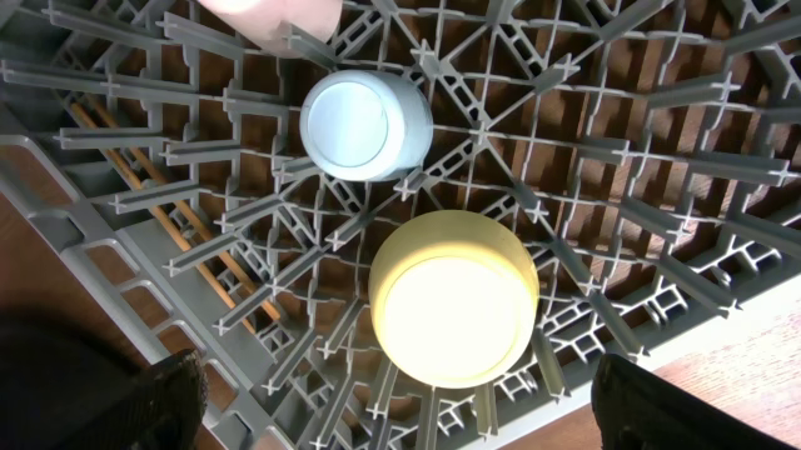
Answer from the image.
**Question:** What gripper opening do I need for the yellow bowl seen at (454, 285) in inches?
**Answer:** Approximately 4.0 inches.

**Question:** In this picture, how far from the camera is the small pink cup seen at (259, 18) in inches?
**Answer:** Approximately 8.8 inches.

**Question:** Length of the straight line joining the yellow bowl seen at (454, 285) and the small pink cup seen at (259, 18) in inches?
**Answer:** Approximately 7.3 inches.

